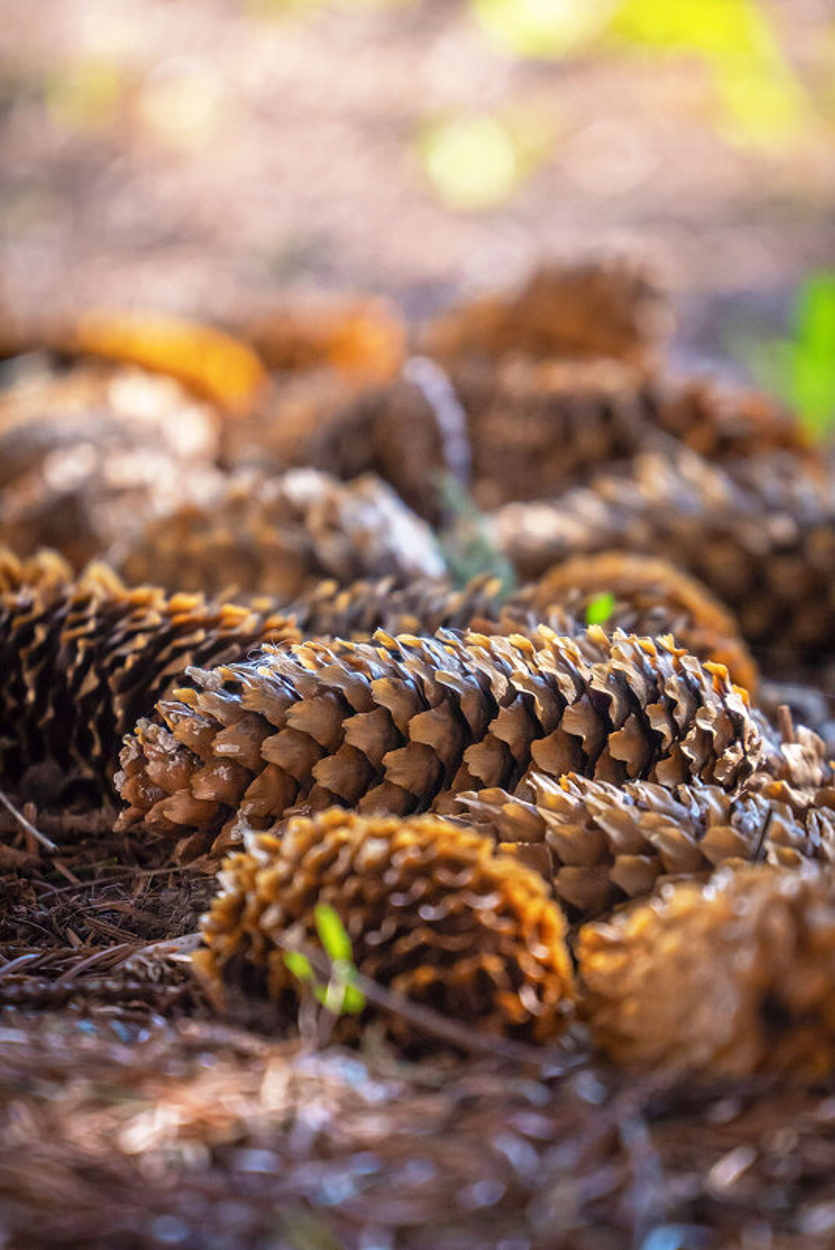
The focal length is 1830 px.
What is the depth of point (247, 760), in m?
0.333
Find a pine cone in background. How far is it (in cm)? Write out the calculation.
Location: (431, 726)
Edges: (122, 754), (745, 698)
Apparent size = sqrt((745 - 122)**2 + (754 - 698)**2) = 626 px
True size ~ 11.5 cm
Distance = focal length * true size / apparent size = 1830 * 11.5 / 626 = 33.6 cm
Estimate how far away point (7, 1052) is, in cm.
28.1
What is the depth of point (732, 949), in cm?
27.3
